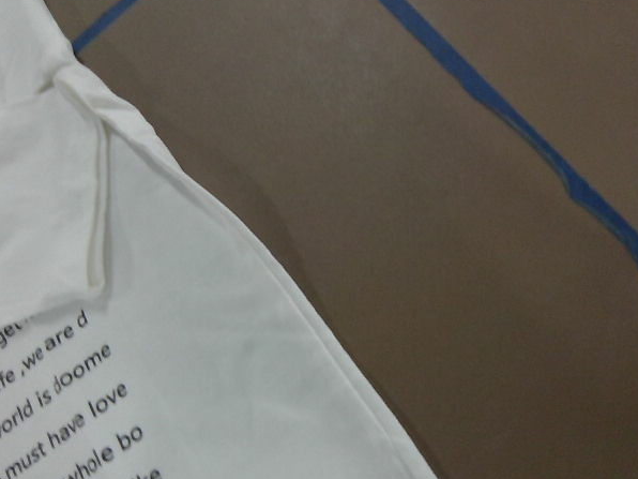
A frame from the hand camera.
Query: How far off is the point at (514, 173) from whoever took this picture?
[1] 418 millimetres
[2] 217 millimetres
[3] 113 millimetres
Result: [2] 217 millimetres
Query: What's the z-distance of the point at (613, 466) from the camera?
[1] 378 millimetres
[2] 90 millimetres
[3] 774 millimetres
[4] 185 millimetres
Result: [4] 185 millimetres
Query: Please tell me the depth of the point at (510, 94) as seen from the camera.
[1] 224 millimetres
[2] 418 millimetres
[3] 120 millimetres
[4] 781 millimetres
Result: [1] 224 millimetres
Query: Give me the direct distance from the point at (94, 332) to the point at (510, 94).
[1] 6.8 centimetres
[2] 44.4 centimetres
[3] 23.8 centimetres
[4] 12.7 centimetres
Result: [3] 23.8 centimetres
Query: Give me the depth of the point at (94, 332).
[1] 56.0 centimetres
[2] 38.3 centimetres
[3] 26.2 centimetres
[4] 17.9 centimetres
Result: [3] 26.2 centimetres
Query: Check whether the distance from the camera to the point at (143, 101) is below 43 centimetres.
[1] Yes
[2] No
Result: [1] Yes
